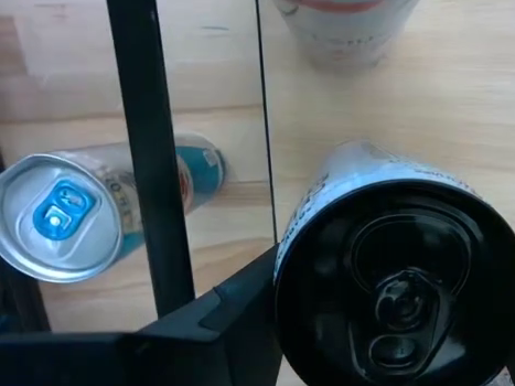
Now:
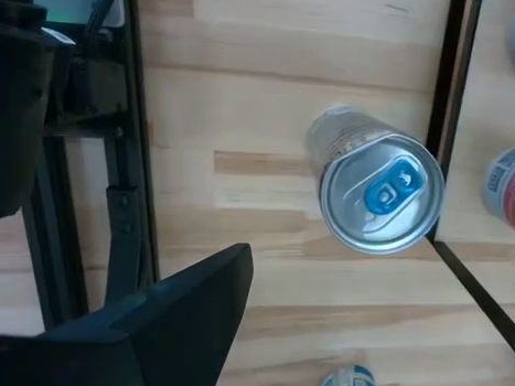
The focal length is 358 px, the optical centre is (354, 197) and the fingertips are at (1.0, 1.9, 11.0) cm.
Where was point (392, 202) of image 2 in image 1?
[68, 225]
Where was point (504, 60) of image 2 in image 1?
[300, 57]
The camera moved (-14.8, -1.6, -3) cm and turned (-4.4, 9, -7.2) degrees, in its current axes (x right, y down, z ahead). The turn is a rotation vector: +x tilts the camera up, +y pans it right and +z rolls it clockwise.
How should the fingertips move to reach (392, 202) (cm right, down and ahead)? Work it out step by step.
In image 1: (68, 225)
Lens distortion: small
With the camera's turn undone = (68, 225) rotated by (4.4, -9, 7.2) degrees = (-38, 154)
Parallax in x = -38 - 392 = -430 px
Pixels from centre = -38 - 354 = -392 px
Depth = (focal length · move right - pixels from centre · move ahead) / parallax = (358 · (-14.8) - (-392) · (-3)) / (-430) = (-5298.4 - 1176) / (-430) = -6474.4 / (-430) = 15.1 cm
Right of the camera = (x - centre x) · depth / focal length = (392 - 354) · 15.1 / 358 = 1.6 cm
Down from the camera = (y - centre y) · depth / focal length = (202 - 197) · 15.1 / 358 = 0.2 cm
Offset = (right, down, depth) - fingertips = (1.6, 0.2, 15.1) - (1.0, 1.9, 11.0) = (0.6, -1.7, 4.1) cm
Between the fingers? no
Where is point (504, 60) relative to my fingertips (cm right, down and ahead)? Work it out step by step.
In image 1: (300, 57)
Lens distortion: small
With the camera's turn undone = (300, 57) rotated by (4.4, -9, 7.2) degrees = (259, 9)
Parallax in x = 259 - 504 = -245 px
Pixels from centre = 259 - 354 = -95 px
Depth = (focal length · move right - pixels from centre · move ahead) / parallax = (358 · (-14.8) - (-95) · (-3)) / (-245) = (-5298.4 - 285) / (-245) = -5583.4 / (-245) = 22.8 cm
Right of the camera = (x - centre x) · depth / focal length = (504 - 354) · 22.8 / 358 = 9.6 cm
Down from the camera = (y - centre y) · depth / focal length = (60 - 197) · 22.8 / 358 = -8.7 cm
Offset = (right, down, depth) - fingertips = (9.6, -8.7, 22.8) - (1.0, 1.9, 11.0) = (8.6, -10.6, 11.8) cm
Between the fingers? no
